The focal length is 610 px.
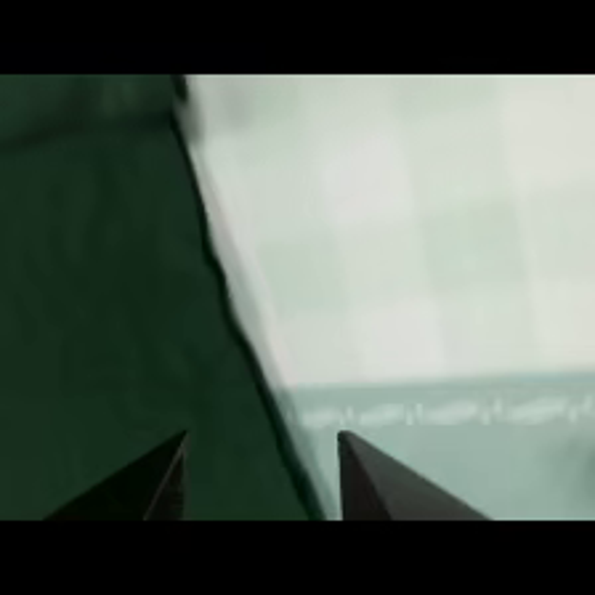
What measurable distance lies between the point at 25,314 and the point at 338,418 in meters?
0.225

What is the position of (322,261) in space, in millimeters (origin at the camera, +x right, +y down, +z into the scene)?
(32, -34, 303)

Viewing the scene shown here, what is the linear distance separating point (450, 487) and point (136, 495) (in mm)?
213

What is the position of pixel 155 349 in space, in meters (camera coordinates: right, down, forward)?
(-0.063, 0.011, 0.373)

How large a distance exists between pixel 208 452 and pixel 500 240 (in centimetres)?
21.4

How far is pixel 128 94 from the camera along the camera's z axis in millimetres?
322

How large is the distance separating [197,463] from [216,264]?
13.3 cm

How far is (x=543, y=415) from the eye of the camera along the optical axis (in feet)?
0.910

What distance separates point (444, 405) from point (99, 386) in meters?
0.224

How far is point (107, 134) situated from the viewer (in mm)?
337

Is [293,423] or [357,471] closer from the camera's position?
[357,471]

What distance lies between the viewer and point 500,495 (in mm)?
297

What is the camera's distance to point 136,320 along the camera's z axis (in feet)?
1.219

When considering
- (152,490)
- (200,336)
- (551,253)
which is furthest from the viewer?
(200,336)

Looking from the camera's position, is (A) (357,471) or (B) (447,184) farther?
(B) (447,184)

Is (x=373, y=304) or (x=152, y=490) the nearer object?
(x=152, y=490)

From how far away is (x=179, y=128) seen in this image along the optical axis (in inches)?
12.43

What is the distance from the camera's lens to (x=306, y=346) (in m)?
0.323

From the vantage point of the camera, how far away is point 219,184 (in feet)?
1.036

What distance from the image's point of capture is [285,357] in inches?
13.08

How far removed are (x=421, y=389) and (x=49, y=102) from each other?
0.259 metres

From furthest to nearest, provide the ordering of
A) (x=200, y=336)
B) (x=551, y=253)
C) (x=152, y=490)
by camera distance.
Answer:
(x=200, y=336) → (x=551, y=253) → (x=152, y=490)

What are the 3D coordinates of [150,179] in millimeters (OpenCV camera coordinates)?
(-59, -83, 334)
